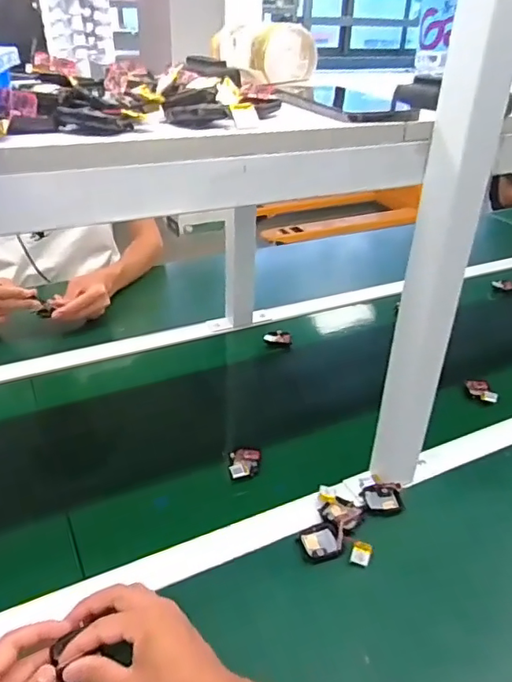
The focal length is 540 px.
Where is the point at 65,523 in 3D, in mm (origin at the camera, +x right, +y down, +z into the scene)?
(-210, 201, 594)

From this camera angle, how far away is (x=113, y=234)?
118.3 centimetres

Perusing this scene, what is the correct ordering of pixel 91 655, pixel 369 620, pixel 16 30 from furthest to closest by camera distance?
pixel 16 30 > pixel 369 620 > pixel 91 655

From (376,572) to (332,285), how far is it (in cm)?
67.1

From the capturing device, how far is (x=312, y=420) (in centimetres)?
100.1

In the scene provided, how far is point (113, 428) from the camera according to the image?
131.2 centimetres

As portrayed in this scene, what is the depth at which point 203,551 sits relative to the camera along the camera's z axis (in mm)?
583

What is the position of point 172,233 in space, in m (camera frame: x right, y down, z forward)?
(-0.432, -0.554, 2.777)

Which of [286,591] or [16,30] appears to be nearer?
[286,591]

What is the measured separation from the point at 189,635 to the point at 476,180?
43.7 centimetres

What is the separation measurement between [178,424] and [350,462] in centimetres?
73.5

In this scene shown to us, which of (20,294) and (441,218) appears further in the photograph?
(20,294)

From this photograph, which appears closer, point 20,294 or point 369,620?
point 369,620

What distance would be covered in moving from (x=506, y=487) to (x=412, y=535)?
0.130m

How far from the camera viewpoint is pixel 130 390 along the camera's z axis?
1.313 meters

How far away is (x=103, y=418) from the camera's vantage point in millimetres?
1304

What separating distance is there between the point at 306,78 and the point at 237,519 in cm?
49.6

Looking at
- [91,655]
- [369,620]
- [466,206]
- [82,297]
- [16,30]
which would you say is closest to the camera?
[91,655]

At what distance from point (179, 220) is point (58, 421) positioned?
1773 millimetres

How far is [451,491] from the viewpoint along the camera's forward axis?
0.615 metres

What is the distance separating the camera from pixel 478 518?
1.957ft

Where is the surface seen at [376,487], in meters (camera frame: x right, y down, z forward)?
(0.140, 0.171, 0.628)

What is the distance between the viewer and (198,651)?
40.9 cm
